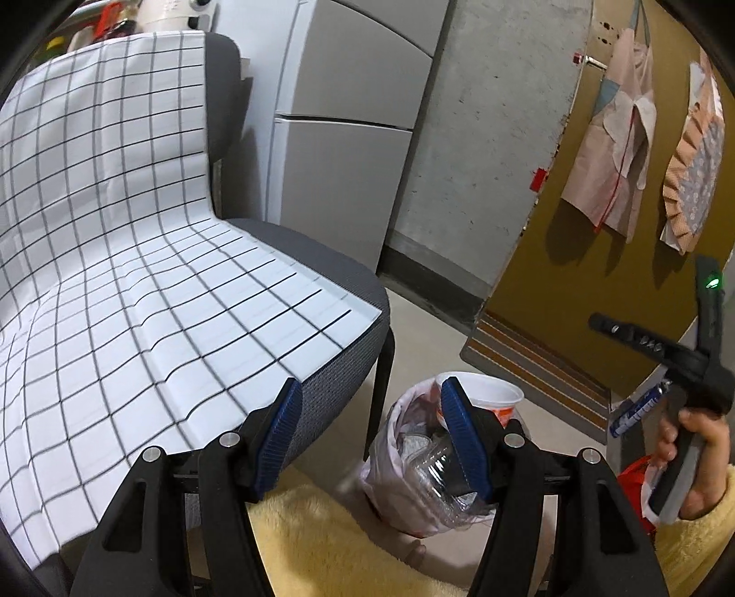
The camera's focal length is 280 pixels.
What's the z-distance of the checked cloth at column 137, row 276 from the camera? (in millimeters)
248 mm

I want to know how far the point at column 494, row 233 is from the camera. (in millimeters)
849 mm

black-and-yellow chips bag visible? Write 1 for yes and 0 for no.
0

